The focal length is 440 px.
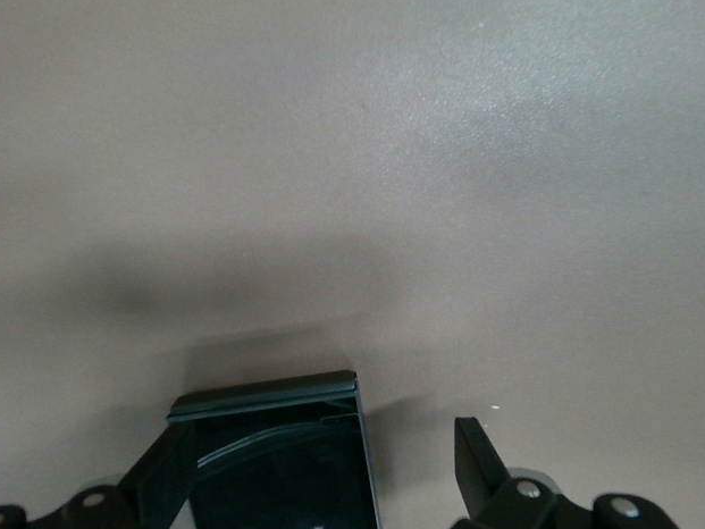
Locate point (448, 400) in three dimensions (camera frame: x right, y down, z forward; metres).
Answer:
(0.040, 0.056, 0.180)

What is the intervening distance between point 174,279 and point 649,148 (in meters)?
0.188

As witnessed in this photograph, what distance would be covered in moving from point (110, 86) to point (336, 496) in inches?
7.00

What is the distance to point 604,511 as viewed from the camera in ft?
0.306

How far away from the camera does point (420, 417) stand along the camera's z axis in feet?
0.595

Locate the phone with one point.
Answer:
(278, 463)

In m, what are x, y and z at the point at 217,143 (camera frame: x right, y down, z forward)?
(-0.050, -0.045, 0.164)

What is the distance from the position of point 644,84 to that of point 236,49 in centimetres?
14.9

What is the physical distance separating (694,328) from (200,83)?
0.703 ft

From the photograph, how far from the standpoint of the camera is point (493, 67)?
0.521ft

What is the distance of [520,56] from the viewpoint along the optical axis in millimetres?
158

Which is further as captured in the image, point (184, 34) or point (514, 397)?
point (514, 397)

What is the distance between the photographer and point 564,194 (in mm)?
166

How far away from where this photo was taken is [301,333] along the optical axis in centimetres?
17.6

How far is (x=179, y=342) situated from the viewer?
6.96 inches

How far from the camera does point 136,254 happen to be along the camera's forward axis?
0.171 metres
